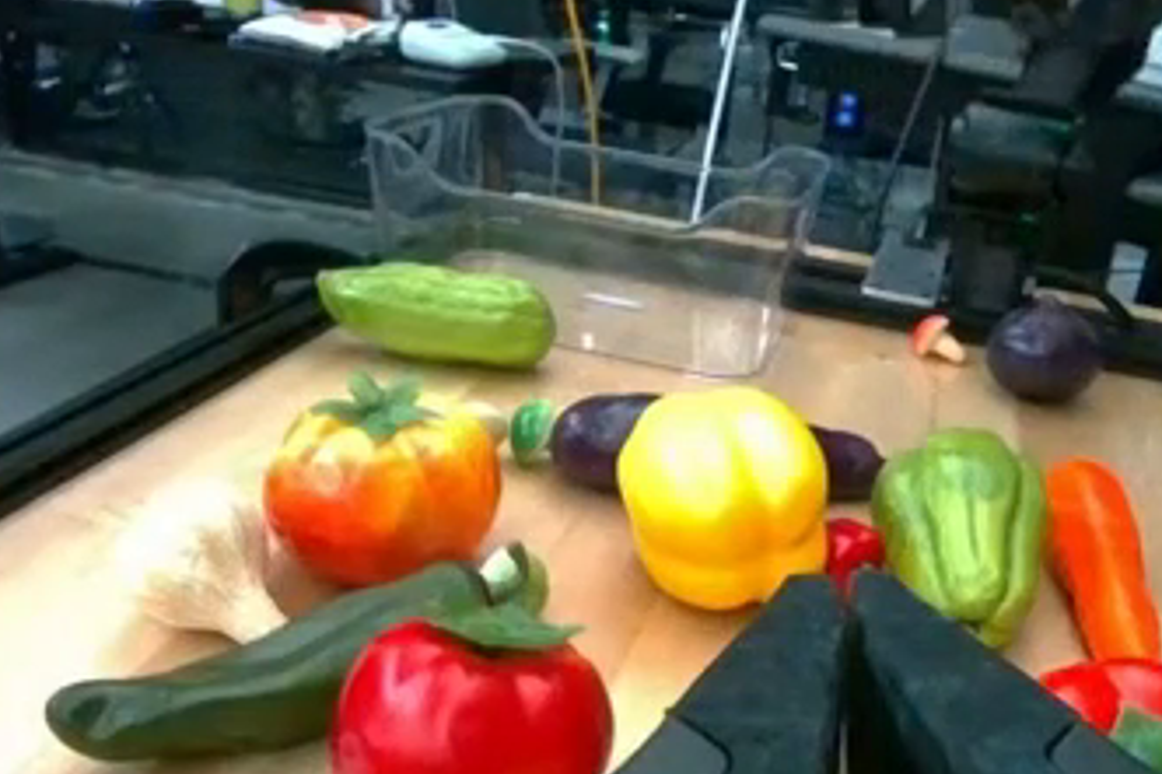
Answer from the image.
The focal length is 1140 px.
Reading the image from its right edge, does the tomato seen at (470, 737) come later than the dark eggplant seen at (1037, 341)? yes
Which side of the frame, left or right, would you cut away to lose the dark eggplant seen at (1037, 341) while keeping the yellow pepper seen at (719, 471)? right
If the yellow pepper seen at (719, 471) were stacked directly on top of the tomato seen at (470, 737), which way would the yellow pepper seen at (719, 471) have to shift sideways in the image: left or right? left
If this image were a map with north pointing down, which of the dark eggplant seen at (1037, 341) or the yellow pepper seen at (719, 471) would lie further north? the yellow pepper
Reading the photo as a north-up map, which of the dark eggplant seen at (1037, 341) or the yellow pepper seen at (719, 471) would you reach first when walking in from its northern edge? the dark eggplant
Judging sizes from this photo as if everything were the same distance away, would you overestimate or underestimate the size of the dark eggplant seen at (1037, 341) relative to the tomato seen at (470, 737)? underestimate
